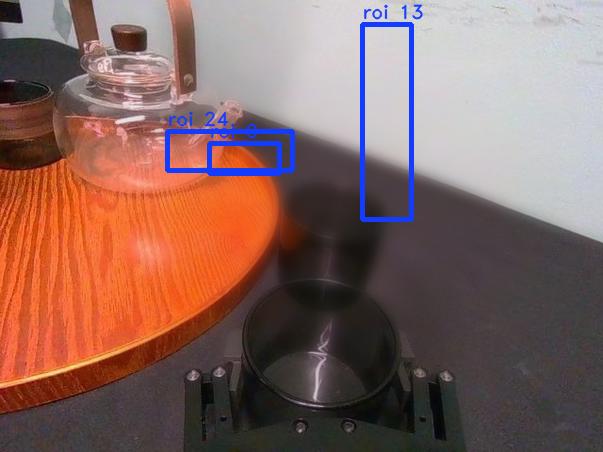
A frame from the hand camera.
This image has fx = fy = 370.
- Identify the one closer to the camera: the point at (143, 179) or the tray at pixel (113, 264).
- the tray at pixel (113, 264)
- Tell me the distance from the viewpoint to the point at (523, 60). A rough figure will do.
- I'd estimate 33 cm.
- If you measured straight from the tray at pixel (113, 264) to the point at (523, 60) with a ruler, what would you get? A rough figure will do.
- Just about 38 cm.
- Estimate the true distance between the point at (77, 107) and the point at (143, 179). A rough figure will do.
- Around 7 cm, point to point.
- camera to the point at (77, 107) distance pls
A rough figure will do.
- About 29 cm from the camera.
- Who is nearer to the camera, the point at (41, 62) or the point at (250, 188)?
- That's the point at (250, 188).
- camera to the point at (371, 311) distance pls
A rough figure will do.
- I'd estimate 18 cm.
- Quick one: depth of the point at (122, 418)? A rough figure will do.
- About 17 cm.
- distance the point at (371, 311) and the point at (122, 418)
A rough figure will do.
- Estimated: 13 cm.
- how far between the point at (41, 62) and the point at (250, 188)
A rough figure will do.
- I get 54 cm.
